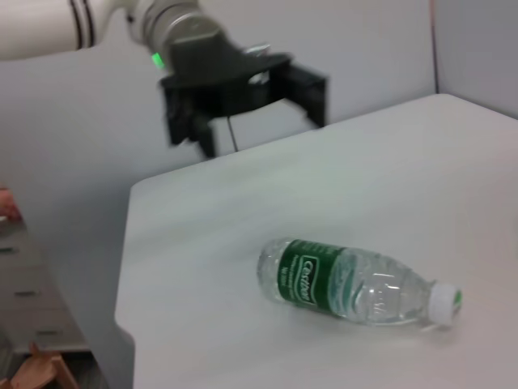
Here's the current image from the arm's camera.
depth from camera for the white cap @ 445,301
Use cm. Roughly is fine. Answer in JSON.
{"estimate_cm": 37}
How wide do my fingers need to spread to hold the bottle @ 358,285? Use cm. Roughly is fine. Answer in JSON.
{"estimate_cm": 6}
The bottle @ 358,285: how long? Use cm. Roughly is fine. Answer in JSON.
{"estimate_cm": 17}
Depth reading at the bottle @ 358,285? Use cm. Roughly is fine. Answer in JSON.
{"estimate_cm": 40}
